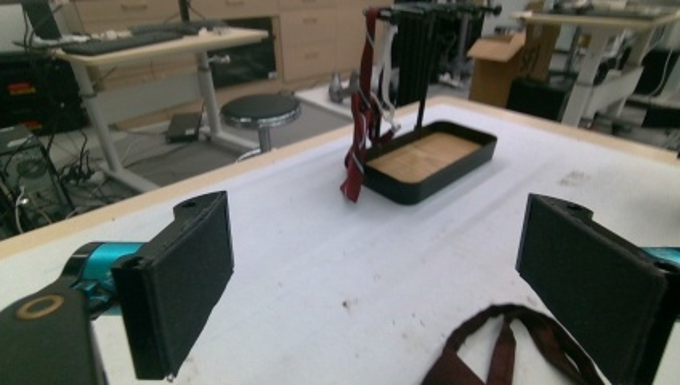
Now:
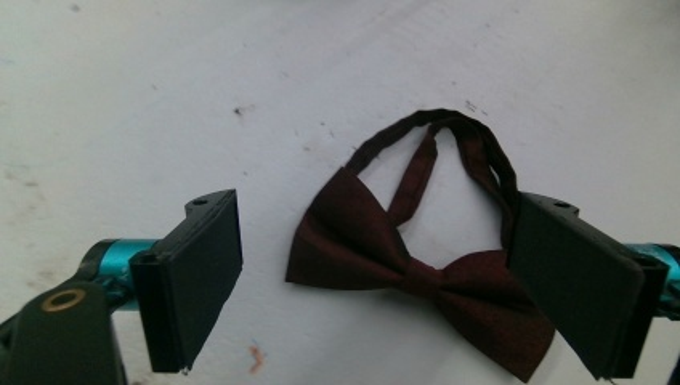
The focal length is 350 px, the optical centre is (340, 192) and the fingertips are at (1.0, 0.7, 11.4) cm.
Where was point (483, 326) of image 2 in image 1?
out of view
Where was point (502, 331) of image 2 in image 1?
out of view
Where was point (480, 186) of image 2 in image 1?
[562, 372]
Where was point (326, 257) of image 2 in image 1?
out of view
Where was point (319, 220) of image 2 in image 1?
out of view
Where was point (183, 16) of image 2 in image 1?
[298, 233]
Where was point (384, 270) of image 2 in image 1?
out of view
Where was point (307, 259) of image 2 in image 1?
out of view
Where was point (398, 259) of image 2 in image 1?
out of view
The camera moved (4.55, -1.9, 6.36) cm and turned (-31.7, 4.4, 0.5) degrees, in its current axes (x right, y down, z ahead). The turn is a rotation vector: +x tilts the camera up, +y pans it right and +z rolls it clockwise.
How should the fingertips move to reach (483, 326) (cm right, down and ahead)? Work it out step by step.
Match in image 1: out of view, so can't triangulate
Estimated depth ≈ 15.0 cm
Right of the camera = (x - centre x) × depth / focal length = (483 - 340) × 15.0 / 350 = 6.1 cm
Down from the camera = (y - centre y) × depth / focal length = (326 - 192) × 15.0 / 350 = 5.7 cm
From the fingertips = (right, down, depth) - fingertips = (6.1, 5.7, 15.0) - (1.0, 0.7, 11.4) = (5.1, 5.0, 3.6) cm
Would the fingertips close on that exact spot? no
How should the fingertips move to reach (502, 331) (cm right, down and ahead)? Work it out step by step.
Match in image 1: out of view, so can't triangulate
Estimated depth ≈ 14.8 cm
Right of the camera = (x - centre x) × depth / focal length = (502 - 340) × 14.8 / 350 = 6.9 cm
Down from the camera = (y - centre y) × depth / focal length = (331 - 192) × 14.8 / 350 = 5.9 cm
From the fingertips = (right, down, depth) - fingertips = (6.9, 5.9, 14.8) - (1.0, 0.7, 11.4) = (5.9, 5.2, 3.4) cm
Would the fingertips close on that exact spot? no
